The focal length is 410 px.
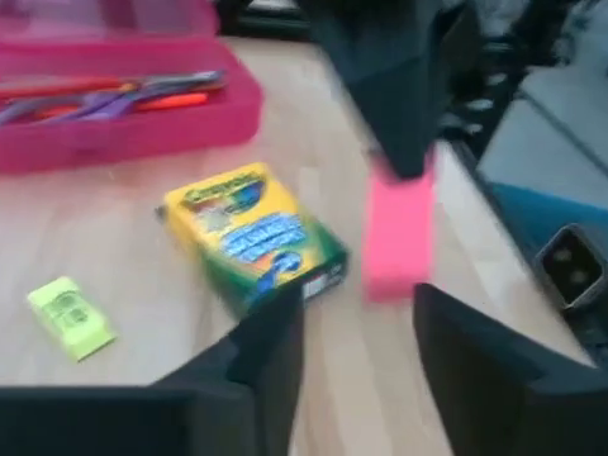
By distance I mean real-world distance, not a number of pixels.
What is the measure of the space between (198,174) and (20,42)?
200mm

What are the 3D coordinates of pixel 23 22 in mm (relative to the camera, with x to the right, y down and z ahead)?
(-252, -185, 379)

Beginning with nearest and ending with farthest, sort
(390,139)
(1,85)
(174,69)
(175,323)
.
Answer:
(390,139) < (175,323) < (1,85) < (174,69)

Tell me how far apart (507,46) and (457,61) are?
541 mm

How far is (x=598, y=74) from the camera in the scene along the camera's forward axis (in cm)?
316.3

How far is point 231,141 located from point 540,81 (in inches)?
127.27

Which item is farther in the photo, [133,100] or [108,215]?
[133,100]

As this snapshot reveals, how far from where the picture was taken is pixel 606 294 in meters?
0.231

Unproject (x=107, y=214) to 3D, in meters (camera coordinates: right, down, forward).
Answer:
(-0.131, -0.009, 0.278)

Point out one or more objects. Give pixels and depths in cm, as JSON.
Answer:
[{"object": "orange marker", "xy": [175, 99], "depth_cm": 37.6}]

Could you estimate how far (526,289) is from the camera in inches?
10.74

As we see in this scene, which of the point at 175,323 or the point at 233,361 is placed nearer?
the point at 233,361

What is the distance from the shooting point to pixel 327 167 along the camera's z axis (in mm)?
348

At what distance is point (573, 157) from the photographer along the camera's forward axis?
214.3 cm

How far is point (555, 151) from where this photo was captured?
2176 mm

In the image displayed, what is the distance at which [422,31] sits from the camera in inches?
4.91

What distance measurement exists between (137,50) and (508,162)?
79.75 inches

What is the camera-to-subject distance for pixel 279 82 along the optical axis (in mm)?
454
